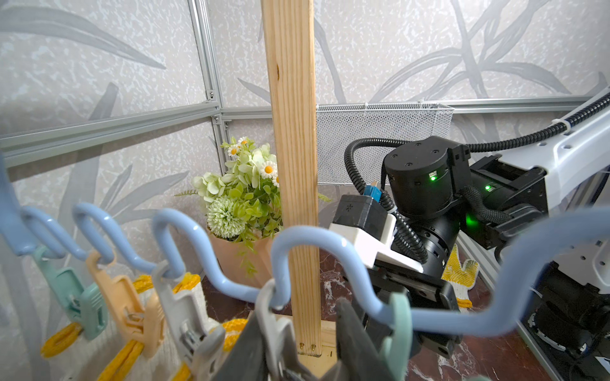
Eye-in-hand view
Question: From the jaws, how far left or right is the white clip near (198, 345)? (Unit: cm)
Answer: left 5.0 cm

Question: Where does the white clip near (198, 345) lie vertically with respect to the gripper's line of approach, according to the wrist camera? (Unit: cm)
Answer: down 1.8 cm

